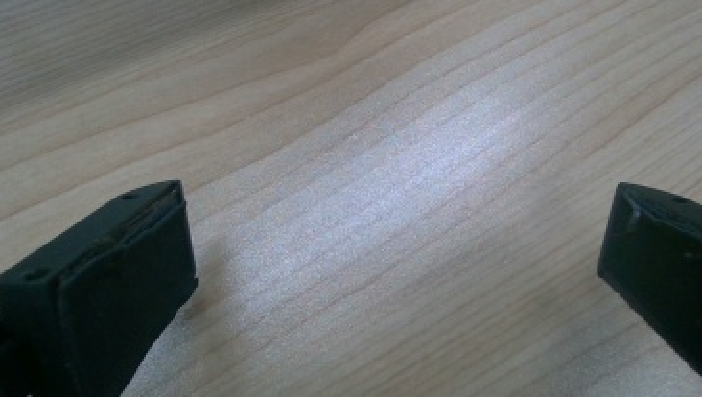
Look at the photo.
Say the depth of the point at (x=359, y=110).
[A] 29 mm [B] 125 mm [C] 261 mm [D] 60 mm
B
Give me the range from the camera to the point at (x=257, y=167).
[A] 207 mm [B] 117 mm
B
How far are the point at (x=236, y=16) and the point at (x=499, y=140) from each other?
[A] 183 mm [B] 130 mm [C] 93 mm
C
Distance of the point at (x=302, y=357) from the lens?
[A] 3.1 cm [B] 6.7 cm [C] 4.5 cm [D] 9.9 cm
D
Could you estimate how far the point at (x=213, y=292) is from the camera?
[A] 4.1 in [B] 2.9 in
A
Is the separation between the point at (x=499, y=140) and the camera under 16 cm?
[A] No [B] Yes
B
